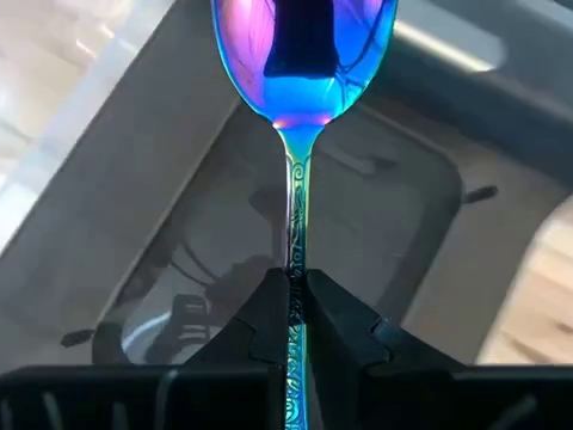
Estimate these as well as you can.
Straight-line distance, the dark grey rectangular plastic bin at (65, 281) to the iridescent purple-blue metal spoon at (301, 48) in m?
0.155 metres
Please give distance of the spot at (160, 317) from the spot at (319, 94). Use m.
0.130 metres
The dark grey rectangular plastic bin at (65, 281): how much farther than the spot at (386, 338) in m?
0.108 metres
Verify: the iridescent purple-blue metal spoon at (301, 48) has smaller depth from the camera than the spot at (216, 169). Write 1 for yes and 0 for no.
1
